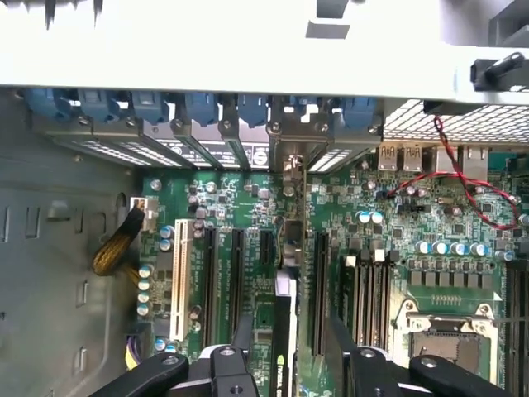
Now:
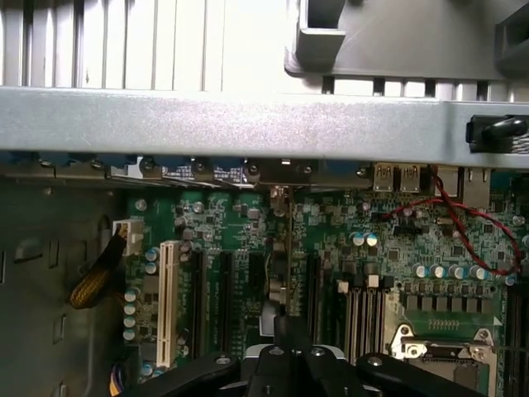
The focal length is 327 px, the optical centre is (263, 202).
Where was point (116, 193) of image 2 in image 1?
[133, 172]
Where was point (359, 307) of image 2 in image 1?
[366, 282]
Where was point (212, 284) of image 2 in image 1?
[223, 262]
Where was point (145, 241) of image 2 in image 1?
[160, 220]
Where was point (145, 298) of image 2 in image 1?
[158, 275]
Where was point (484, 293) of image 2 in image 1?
[484, 269]
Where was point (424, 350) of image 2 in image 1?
[428, 324]
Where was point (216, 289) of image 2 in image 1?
[228, 266]
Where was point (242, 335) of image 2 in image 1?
[252, 311]
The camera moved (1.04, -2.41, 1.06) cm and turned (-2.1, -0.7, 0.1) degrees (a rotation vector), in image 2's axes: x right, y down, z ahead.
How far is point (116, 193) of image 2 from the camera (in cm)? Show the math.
Same point in image 1: (133, 172)
Lens distortion: small
Corrected for the turn = (133, 172) rotated by (2.1, 0.7, -0.1) degrees = (137, 160)
Disparity in y = 160 − 193 = -33 px
Pixels from centre = 160 − 202 = -42 px
Depth = (focal length × move down − pixels from centre × move ahead) / disparity = (327 × (-2.41) − (-42) × 1.06) / (-33) = (-788.07 − (-44.52)) / (-33) = -743.55 / (-33) = 22.5 cm
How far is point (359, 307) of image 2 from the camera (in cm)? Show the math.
Same point in image 1: (366, 282)
Lens distortion: small
Corrected for the turn = (366, 282) rotated by (2.1, 0.7, -0.1) degrees = (370, 270)
Disparity in y = 270 − 307 = -37 px
Pixels from centre = 270 − 202 = 68 px
Depth = (focal length × move down − pixels from centre × move ahead) / disparity = (327 × (-2.41) − 68 × 1.06) / (-37) = (-788.07 − 72.08) / (-37) = -860.15 / (-37) = 23.2 cm
